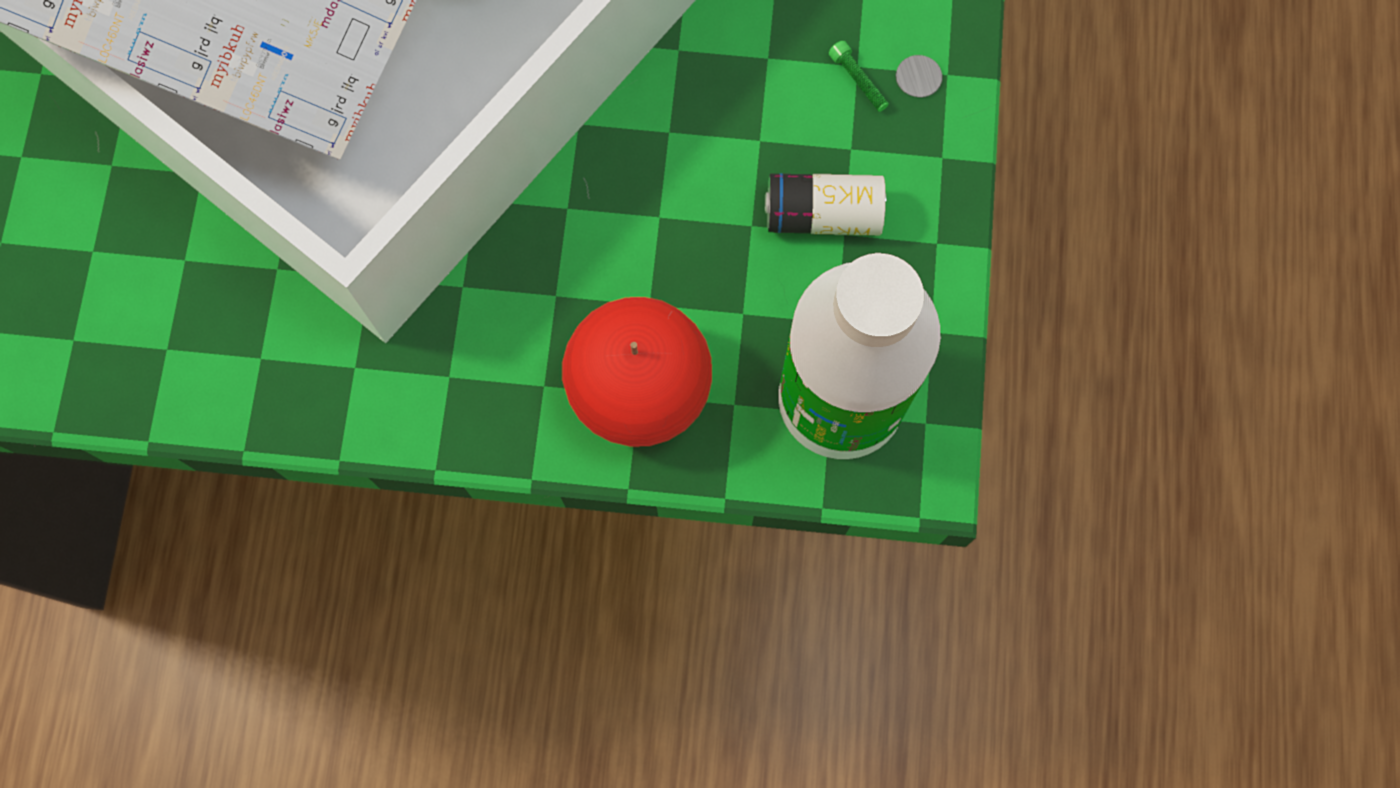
Taking 100 centimeters as the threshold, is the coin seen at (918, 76) beyond it from the camera? (yes/no) no
Tell me how far into the scene the bolt seen at (857, 74) sits, measured from the camera. Use centimeters. 67.4
How far back from the lens is the bottle seen at (857, 356) in centimeters? 52.5
Estimate depth: the battery seen at (825, 204). Use centimeters. 63.8
Give me the direct distance from the battery seen at (825, 204) to the bottle seen at (857, 356). Use centimeters. 13.2
What's the distance to pixel (463, 268) from the camera position in centimeters? 65.7
